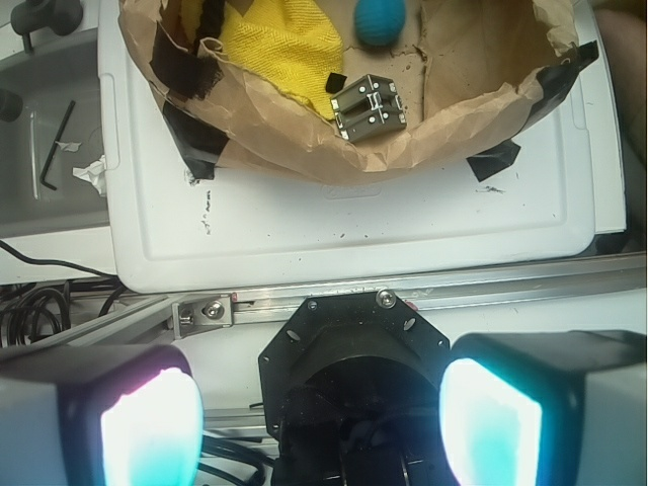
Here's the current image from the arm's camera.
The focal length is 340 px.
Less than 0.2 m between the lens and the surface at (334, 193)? nope
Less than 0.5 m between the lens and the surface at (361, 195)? yep
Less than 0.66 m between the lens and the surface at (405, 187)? yep
